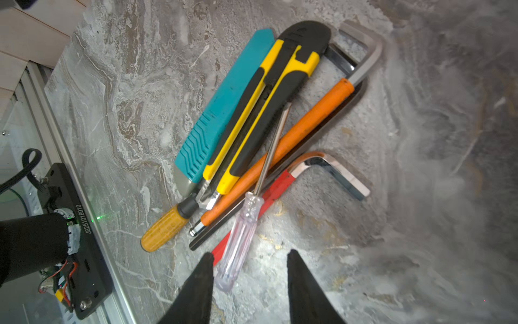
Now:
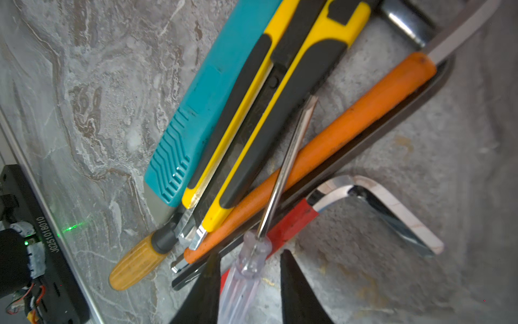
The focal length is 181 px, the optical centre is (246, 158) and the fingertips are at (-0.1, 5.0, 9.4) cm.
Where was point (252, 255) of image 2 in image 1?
[252, 205]
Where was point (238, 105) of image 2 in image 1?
[243, 110]
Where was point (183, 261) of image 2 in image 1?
[200, 224]
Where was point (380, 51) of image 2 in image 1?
[329, 78]
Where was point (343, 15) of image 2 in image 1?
[304, 58]
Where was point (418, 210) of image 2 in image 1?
[358, 174]
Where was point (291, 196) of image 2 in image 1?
[277, 168]
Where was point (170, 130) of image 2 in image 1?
[196, 127]
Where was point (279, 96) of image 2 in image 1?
[268, 103]
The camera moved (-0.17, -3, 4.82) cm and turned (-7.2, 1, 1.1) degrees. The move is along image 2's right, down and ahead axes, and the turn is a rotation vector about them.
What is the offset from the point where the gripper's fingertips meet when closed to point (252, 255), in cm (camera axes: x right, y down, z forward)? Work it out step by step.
Same point in image 1: (252, 205)
Lens distortion: small
With the camera's turn undone = (252, 205) rotated by (7.2, -1, -1.1) degrees = (249, 181)
Shift in y = 181 - 255 = -74 px
Pixels from centre = 181 - 158 = 23 px
Depth = (focal length * move down - pixels from centre * move ahead) / shift = (181 * (-3) - 23 * 4.82) / (-74) = (-543 - 110.86) / (-74) = -653.86 / (-74) = 8.8 cm
Right of the camera: about 0.3 cm
Down from the camera: about 4.4 cm
From the fingertips = (right, down, depth) - fingertips = (0.3, 4.4, 8.8) - (-0.1, 5.0, 9.4) = (0.4, -0.6, -0.6) cm
Would the fingertips close on that exact spot? yes
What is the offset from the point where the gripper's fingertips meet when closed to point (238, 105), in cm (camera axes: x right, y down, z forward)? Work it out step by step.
Same point in image 1: (243, 110)
Lens distortion: small
With the camera's turn undone = (243, 110) rotated by (7.2, -1, -1.1) degrees = (238, 85)
Shift in y = 85 - 105 = -20 px
Pixels from centre = 85 - 158 = -73 px
Depth = (focal length * move down - pixels from centre * move ahead) / shift = (181 * (-3) - (-73) * 4.82) / (-20) = (-543 - (-351.86)) / (-20) = -191.14 / (-20) = 9.6 cm
Right of the camera: about -0.4 cm
Down from the camera: about -2.6 cm
From the fingertips = (right, down, depth) - fingertips = (-0.4, -2.6, 9.6) - (-0.1, 5.0, 9.4) = (-0.3, -7.6, 0.2) cm
Would the fingertips close on that exact spot? no
